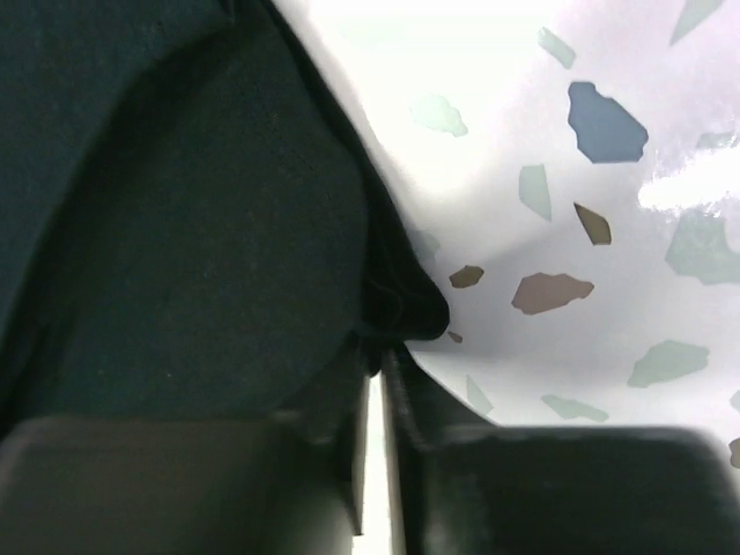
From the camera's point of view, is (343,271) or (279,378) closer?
(343,271)

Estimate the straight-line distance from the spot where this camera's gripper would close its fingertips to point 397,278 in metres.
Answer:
0.02

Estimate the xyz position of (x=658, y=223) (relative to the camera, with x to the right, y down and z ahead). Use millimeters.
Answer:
(65, -14, 105)

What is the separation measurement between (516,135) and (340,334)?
8.4cm

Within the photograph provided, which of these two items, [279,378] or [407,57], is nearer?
[407,57]

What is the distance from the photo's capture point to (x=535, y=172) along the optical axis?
11.1 cm

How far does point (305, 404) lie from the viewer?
8.5 cm

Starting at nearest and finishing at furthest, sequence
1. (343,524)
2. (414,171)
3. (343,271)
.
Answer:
(343,524) → (414,171) → (343,271)

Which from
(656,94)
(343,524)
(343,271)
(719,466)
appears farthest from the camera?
(343,271)

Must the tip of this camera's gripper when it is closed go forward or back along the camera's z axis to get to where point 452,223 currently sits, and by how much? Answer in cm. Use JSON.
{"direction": "back", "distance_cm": 2.5}

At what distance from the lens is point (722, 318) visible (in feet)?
0.36

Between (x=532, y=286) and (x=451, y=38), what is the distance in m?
0.07

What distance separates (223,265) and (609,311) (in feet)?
0.40

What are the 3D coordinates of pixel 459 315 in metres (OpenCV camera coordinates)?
(0.024, 0.009, 0.137)

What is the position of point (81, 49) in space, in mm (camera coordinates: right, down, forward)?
(-93, -74, 141)

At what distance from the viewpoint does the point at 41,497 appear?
0.03 metres

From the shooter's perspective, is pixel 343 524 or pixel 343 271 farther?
pixel 343 271

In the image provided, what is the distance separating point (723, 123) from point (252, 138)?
0.12 meters

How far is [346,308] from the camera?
150mm

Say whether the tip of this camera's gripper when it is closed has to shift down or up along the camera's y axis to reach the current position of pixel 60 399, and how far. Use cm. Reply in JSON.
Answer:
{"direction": "down", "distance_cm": 3.6}

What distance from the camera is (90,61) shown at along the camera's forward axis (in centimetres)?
14.1

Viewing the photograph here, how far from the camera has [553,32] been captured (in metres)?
0.10

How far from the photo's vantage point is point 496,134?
0.363ft

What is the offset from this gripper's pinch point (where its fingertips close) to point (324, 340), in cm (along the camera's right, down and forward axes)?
(-1.8, 0.1, 0.9)

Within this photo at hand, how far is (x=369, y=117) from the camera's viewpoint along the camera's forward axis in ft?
0.40

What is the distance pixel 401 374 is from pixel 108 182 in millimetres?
128

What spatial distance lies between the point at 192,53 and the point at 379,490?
0.17 metres
